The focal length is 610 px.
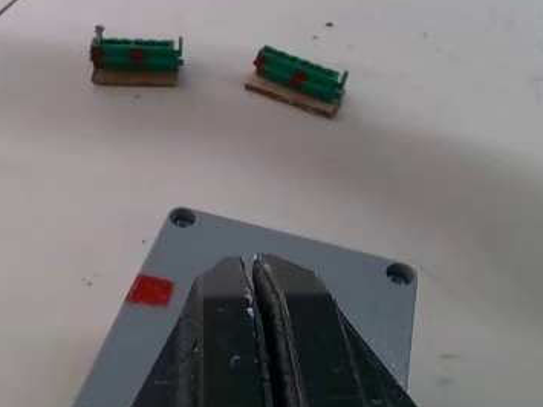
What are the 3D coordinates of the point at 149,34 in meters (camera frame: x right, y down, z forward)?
(-0.069, -0.096, 0.339)

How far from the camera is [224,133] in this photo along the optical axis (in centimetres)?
28.6

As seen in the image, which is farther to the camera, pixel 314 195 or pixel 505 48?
pixel 505 48

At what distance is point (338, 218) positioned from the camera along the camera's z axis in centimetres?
25.8

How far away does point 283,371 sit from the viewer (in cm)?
6.8

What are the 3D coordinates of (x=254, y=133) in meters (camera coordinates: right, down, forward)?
(-0.008, -0.033, 0.290)

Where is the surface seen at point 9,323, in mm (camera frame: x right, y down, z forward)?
(-90, 41, 196)

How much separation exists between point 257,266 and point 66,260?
0.497 ft

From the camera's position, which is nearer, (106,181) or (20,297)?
(20,297)

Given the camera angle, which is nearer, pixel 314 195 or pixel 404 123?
pixel 314 195

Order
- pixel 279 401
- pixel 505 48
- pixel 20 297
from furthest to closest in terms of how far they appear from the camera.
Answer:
1. pixel 505 48
2. pixel 20 297
3. pixel 279 401

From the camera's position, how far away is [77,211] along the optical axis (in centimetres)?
23.7

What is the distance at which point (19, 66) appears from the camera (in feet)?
0.99

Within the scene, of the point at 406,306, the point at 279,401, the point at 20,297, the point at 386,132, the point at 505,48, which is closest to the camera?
the point at 279,401

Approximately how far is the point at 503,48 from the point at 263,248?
0.28 metres

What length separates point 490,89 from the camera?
0.34 metres

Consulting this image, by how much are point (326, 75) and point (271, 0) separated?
10.5 centimetres

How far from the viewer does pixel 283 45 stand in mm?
348

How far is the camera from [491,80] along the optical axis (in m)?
0.35

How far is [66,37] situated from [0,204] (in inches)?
5.18

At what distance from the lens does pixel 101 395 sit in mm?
128

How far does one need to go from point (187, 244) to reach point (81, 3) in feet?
0.81

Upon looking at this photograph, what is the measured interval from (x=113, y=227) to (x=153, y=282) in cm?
8.7
